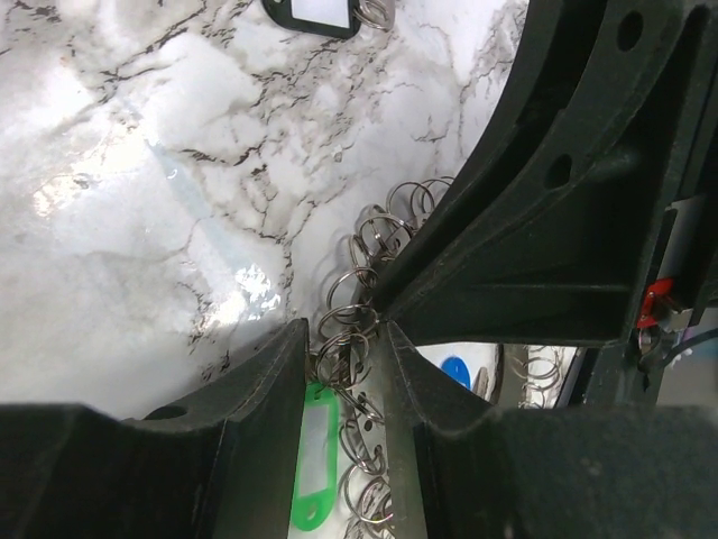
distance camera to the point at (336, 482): 0.165 metres
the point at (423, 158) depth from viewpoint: 0.212 metres
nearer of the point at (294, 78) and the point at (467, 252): The point at (467, 252)
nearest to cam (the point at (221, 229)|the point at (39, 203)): The point at (39, 203)
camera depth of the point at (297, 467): 0.154 metres
